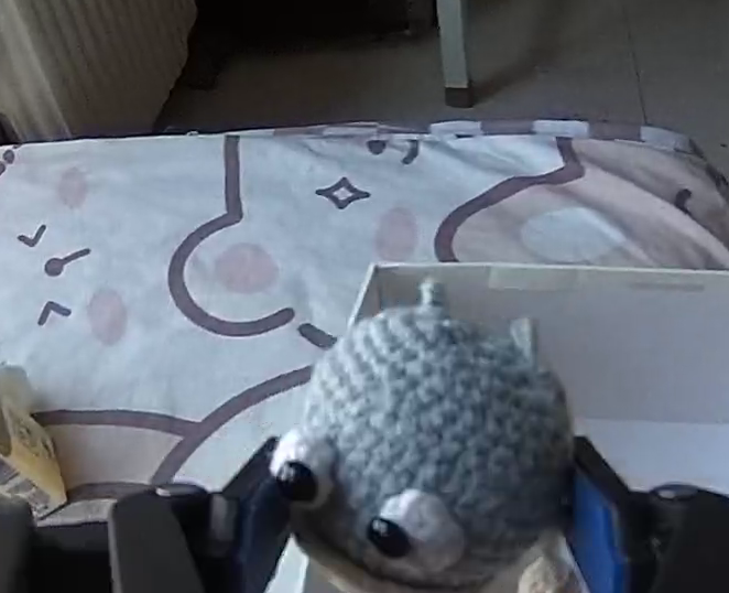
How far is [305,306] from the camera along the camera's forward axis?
0.50 meters

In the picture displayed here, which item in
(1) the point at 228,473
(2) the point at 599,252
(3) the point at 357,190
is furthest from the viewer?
(3) the point at 357,190

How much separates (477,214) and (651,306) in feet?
0.66

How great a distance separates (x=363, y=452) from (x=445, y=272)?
233 mm

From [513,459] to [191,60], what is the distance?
0.91 metres

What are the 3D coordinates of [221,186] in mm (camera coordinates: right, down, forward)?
(-102, -77, 573)

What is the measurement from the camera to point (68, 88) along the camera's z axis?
67.6cm

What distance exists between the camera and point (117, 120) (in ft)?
2.52

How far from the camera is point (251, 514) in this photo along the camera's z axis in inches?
4.06

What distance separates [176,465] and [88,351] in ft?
0.37

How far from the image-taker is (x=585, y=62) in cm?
90.3

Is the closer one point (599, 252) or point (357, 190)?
point (599, 252)

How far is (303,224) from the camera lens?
1.778 ft

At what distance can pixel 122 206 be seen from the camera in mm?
580

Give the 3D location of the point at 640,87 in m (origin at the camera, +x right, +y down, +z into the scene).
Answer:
(0.308, -0.234, 0.859)

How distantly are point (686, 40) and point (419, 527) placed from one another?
0.95 m

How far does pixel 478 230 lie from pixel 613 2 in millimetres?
628

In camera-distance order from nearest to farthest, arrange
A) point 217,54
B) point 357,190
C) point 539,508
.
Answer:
1. point 539,508
2. point 357,190
3. point 217,54

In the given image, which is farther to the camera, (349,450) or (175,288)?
(175,288)

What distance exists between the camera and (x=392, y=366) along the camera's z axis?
11.9cm

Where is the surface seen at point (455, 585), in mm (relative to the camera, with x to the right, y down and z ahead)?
(13, 44, 117)

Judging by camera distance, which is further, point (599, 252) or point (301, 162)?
point (301, 162)

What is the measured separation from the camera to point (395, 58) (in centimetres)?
94.6
